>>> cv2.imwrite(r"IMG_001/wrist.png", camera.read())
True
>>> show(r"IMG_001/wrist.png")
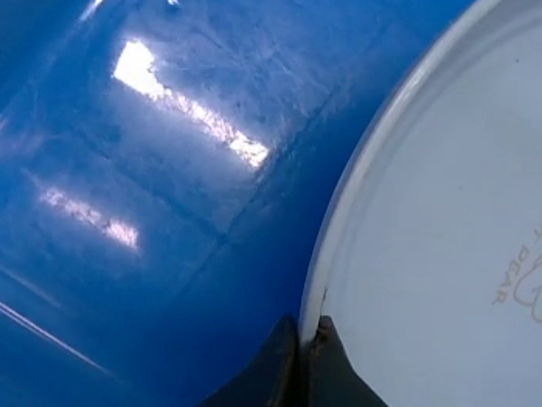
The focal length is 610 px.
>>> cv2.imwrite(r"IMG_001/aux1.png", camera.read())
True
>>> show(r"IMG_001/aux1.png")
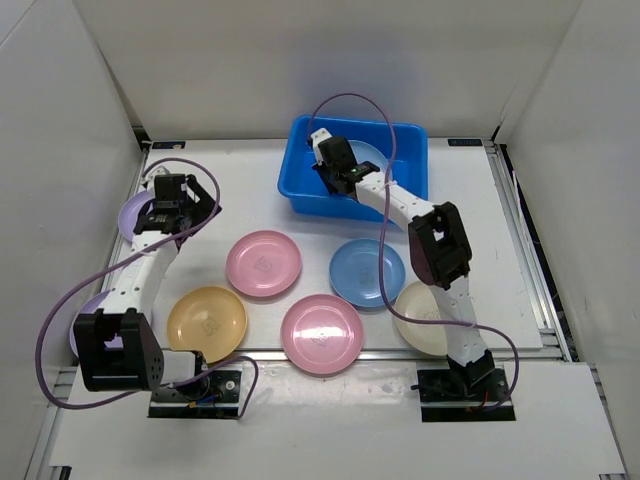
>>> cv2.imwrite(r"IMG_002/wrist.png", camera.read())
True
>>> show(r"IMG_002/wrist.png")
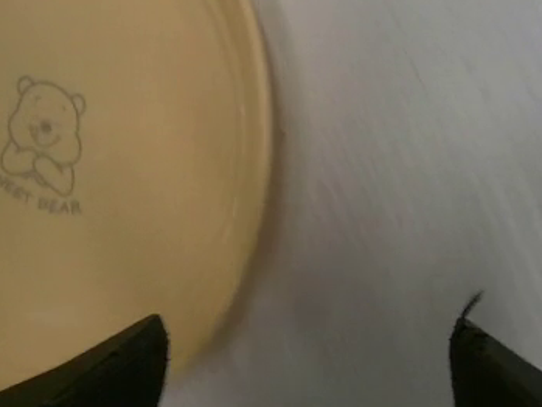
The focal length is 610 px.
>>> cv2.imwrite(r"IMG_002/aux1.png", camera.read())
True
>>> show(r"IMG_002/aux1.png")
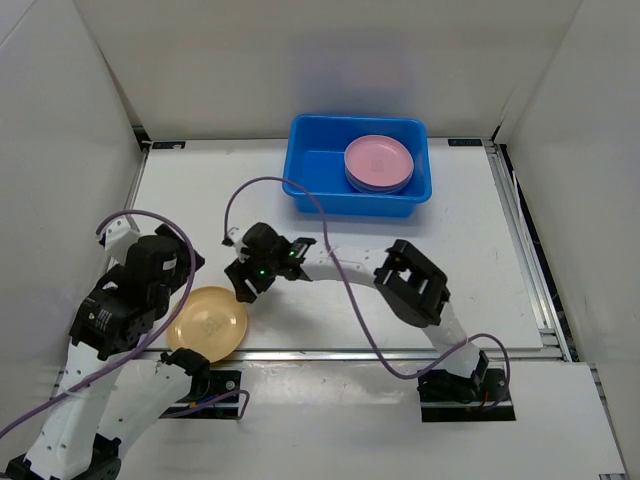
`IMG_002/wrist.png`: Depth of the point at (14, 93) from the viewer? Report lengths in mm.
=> Estimated at 225 millimetres.
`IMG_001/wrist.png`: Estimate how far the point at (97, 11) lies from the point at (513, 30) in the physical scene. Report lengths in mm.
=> 141 millimetres
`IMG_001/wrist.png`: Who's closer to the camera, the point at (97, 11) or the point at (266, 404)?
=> Pretty sure it's the point at (266, 404).
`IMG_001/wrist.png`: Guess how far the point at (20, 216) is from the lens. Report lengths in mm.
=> The camera is 213 millimetres from the point at (20, 216).
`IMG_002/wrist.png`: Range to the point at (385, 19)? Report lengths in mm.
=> The depth is 170 millimetres.
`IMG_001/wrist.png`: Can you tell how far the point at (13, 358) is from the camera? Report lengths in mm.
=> 195 millimetres from the camera.
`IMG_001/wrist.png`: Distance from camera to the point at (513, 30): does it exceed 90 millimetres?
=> yes
